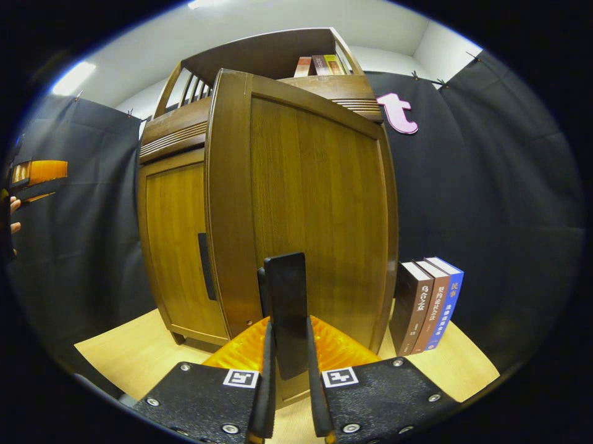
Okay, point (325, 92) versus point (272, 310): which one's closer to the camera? point (272, 310)
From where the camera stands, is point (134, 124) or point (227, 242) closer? point (227, 242)
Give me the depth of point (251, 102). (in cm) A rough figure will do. about 16cm
